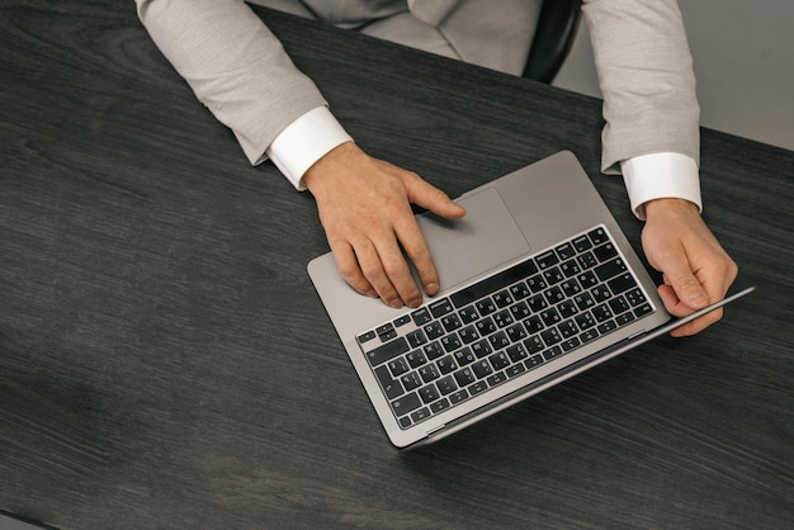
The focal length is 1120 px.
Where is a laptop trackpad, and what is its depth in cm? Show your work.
Location: (473, 239)
Opposite edges: (433, 256), (513, 219)
Apparent span = √((513 - 433)² + (256 - 219)²) = 88 px
True span ≈ 9.3 cm
Distance from the camera = focal length × true span / apparent span = 1120 × 9.3 / 88 = 118.4 cm
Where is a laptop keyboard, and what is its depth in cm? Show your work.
Location: (502, 325)
Opposite edges: (378, 381), (629, 271)
Apparent span = √((629 - 378)² + (381 - 271)²) = 274 px
True span ≈ 28.1 cm
Distance from the camera = focal length × true span / apparent span = 1120 × 28.1 / 274 = 114.9 cm
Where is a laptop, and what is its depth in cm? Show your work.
Location: (499, 303)
Opposite edges: (362, 379), (624, 239)
Apparent span = √((624 - 362)² + (379 - 239)²) = 297 px
True span ≈ 30.7 cm
Distance from the camera = focal length × true span / apparent span = 1120 × 30.7 / 297 = 115.8 cm
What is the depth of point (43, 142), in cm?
121.0
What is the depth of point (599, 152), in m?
1.230
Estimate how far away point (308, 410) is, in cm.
113.6
